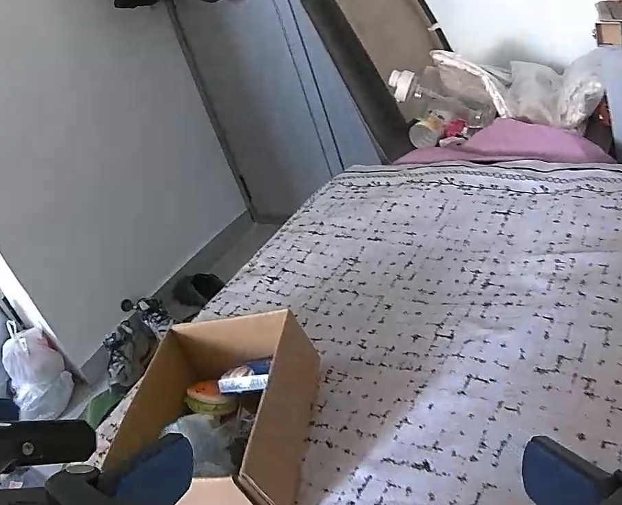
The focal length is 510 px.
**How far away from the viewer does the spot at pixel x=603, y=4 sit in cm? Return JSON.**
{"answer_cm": 74.3}

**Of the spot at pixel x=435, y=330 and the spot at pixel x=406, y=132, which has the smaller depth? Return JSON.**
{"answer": "spot at pixel x=435, y=330"}

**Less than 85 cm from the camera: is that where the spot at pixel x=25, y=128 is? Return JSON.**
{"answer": false}

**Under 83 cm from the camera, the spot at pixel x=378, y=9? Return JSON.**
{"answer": false}

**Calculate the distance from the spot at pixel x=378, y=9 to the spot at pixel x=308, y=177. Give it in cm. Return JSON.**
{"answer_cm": 80.0}

